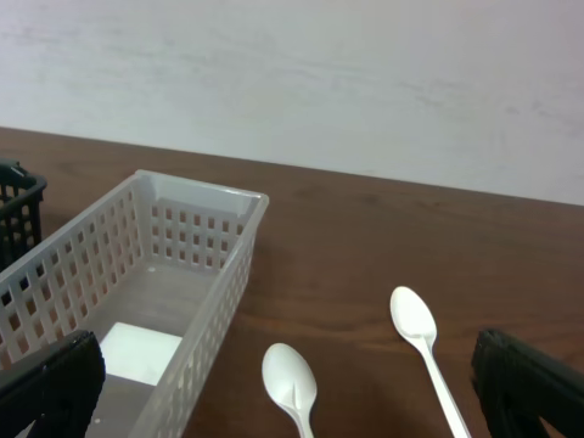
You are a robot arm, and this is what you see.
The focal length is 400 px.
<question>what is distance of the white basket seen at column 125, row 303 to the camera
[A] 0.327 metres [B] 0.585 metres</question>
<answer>[A]</answer>
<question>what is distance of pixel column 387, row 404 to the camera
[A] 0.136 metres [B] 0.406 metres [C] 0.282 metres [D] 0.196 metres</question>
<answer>[C]</answer>
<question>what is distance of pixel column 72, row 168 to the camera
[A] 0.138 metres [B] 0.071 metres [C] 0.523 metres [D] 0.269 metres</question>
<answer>[C]</answer>
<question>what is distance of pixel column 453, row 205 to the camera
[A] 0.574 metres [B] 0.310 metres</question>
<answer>[A]</answer>
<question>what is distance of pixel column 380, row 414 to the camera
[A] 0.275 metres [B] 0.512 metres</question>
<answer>[A]</answer>
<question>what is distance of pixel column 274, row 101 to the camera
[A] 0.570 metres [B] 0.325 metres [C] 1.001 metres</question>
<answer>[A]</answer>
